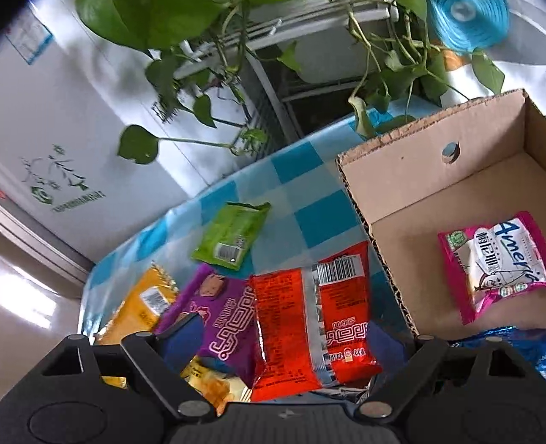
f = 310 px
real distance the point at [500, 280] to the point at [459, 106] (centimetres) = 13.4
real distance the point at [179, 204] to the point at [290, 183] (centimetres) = 17.5
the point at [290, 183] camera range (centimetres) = 37.0
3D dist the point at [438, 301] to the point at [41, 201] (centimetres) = 69.9
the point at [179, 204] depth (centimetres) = 44.6
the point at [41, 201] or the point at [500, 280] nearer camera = point at [500, 280]
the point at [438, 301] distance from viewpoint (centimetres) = 19.8
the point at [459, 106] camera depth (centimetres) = 20.1
